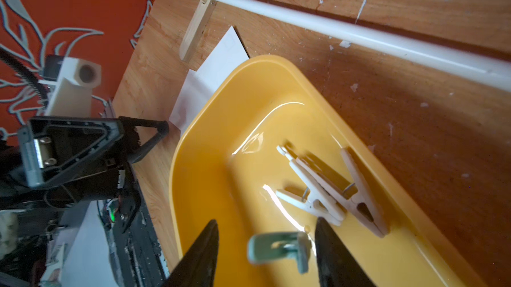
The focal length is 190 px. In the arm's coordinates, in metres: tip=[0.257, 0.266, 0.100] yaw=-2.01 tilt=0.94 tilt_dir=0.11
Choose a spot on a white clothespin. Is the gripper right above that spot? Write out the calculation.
White clothespin: at (333, 214)
Where the gripper would land: (322, 211)
Offset right in the picture ≈ 0.009 m
Offset up in the picture ≈ 0.000 m
Picture right, in the arm's axes = (cos(yaw), sin(yaw)) = (cos(-2.01), sin(-2.01)) = (-0.425, -0.905)
Picture up, in the arm's axes = (-sin(yaw), cos(yaw)) = (0.905, -0.425)
Move = offset right × picture right + offset up × picture up = 0.009 × (-0.425, -0.905) + 0.000 × (0.905, -0.425) = (-0.004, -0.008) m
New position = tip + move = (0.257, 0.266) + (-0.004, -0.008) = (0.253, 0.258) m
Distance to move = √((-0.004)² + (-0.008)²) = 0.009 m
Lined up (within 0.02 m)? 0.009 < 0.02, so yes
